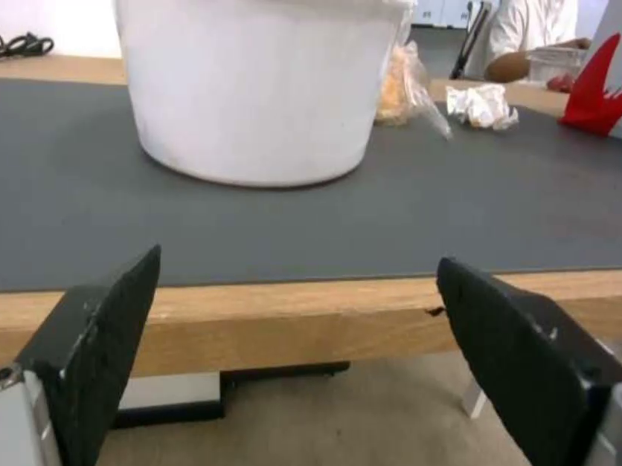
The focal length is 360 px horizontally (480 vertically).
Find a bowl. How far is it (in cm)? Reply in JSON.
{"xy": [248, 90], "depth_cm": 20.2}
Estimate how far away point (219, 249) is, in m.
0.18
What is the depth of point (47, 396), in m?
0.07
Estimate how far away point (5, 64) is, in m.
0.53
